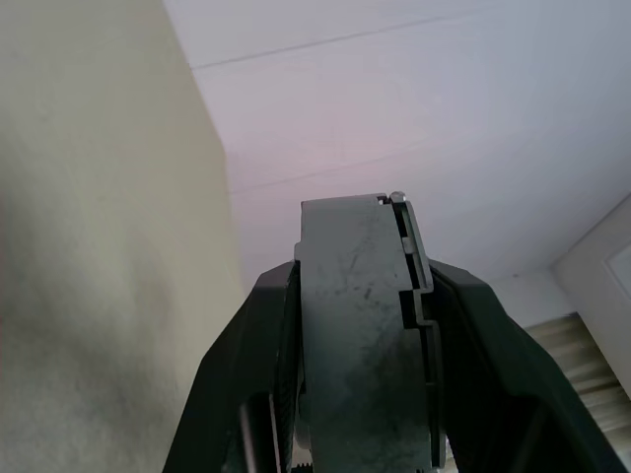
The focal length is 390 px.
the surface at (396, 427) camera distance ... 2.9 in
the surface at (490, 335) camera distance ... 2.5 in
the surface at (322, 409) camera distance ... 3.0 in
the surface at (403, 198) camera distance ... 4.0 in
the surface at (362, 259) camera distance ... 3.4 in
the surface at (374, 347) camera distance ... 3.0 in
